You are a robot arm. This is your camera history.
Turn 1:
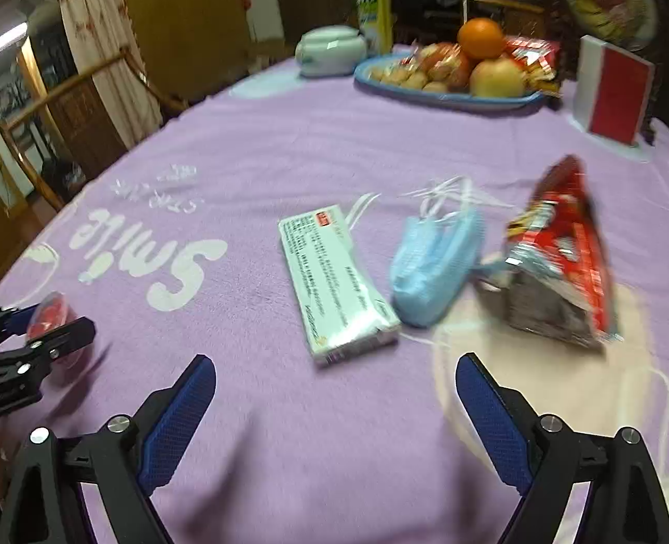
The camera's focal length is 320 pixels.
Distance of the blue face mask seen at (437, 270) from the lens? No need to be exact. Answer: 16 cm.
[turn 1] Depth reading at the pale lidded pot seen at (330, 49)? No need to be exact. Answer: 47 cm.
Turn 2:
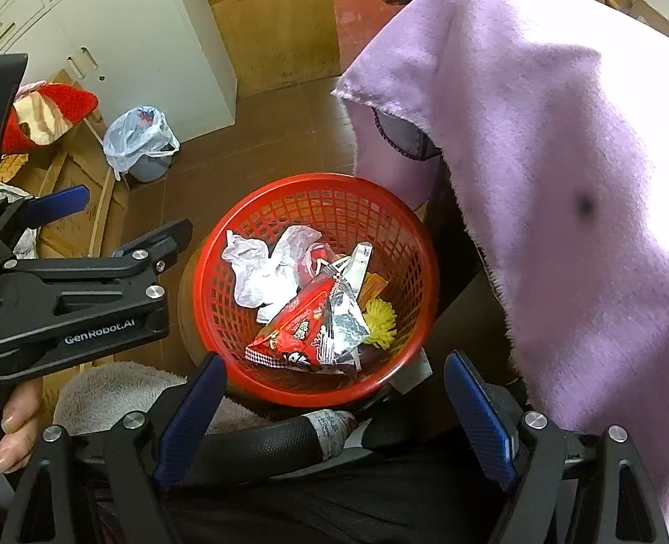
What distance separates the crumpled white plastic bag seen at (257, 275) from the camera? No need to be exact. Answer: 31 cm.
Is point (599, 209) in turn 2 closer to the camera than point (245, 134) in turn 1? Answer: Yes.
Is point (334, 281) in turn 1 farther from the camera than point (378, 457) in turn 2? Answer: No.
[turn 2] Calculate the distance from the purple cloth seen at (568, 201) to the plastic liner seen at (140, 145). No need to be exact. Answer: 115 cm.
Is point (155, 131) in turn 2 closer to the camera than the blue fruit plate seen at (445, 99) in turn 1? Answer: No.
